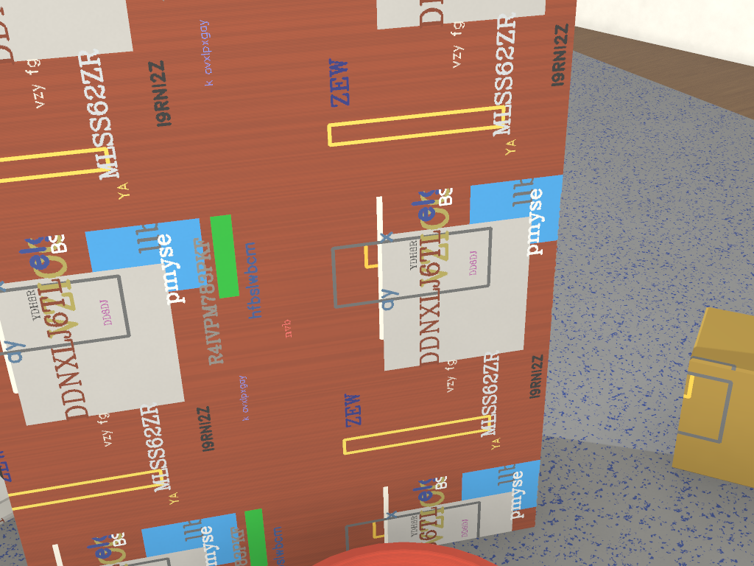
pixel [155, 388] distance to camera (inches): 10.8
depth of pixel [615, 393] (inches): 15.6
pixel [647, 32] → pixel [106, 208] length (inches): 145.5
pixel [534, 151] / pixel [568, 134] distance (inches): 14.8
closest to lens, pixel [61, 504] or pixel [647, 32]: pixel [61, 504]
lens-to-pixel [568, 134] distance (inches): 24.7
depth to pixel [534, 151] (inches): 10.4
